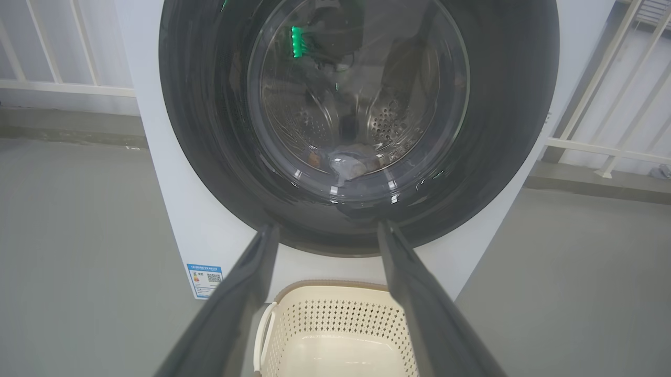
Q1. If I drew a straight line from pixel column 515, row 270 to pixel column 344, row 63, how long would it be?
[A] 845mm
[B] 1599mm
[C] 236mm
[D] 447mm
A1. A

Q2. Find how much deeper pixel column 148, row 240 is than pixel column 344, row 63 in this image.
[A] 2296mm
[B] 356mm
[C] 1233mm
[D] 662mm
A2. B

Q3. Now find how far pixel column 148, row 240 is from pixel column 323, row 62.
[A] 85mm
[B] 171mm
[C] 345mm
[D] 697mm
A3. D

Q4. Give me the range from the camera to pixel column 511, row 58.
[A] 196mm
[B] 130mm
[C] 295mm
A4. C

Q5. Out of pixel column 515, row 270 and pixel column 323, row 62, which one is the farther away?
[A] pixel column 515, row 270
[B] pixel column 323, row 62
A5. A

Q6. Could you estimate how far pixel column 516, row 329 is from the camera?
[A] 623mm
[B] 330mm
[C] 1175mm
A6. A

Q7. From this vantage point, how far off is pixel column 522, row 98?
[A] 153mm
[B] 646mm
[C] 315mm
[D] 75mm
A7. C

